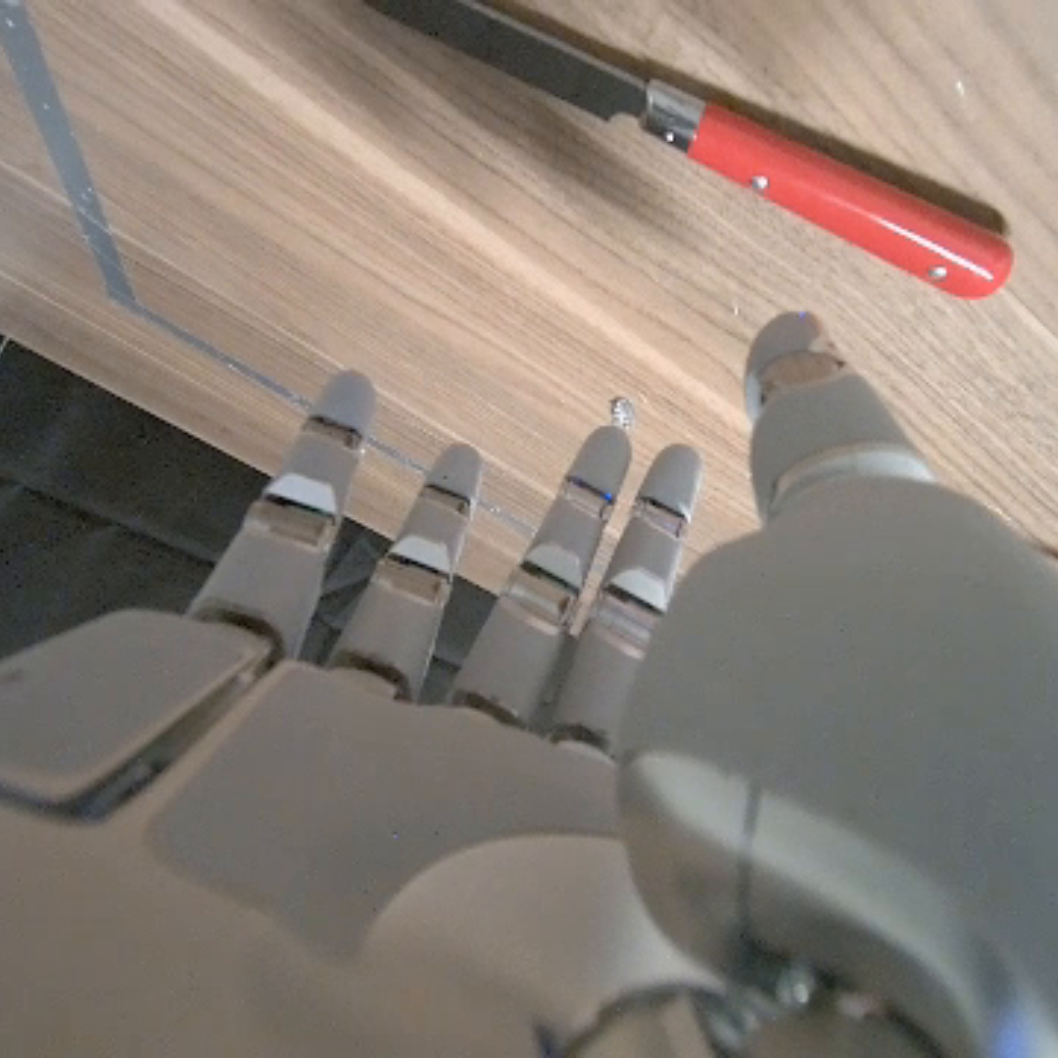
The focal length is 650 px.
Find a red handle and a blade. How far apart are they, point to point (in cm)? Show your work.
Red handle: pixel (889, 221), depth ≈ 16.1 cm
Blade: pixel (530, 48), depth ≈ 16.4 cm
Offset across the image ≈ 9.7 cm
Depth offset = 16.4 − 16.1 = 0.3 cm
Distance = √(offset across the image² + depth offset²) = √(9.7² + 0.3²) = 9.7 cm
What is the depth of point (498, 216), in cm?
22.5
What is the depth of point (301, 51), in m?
0.197
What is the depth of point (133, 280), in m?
0.381
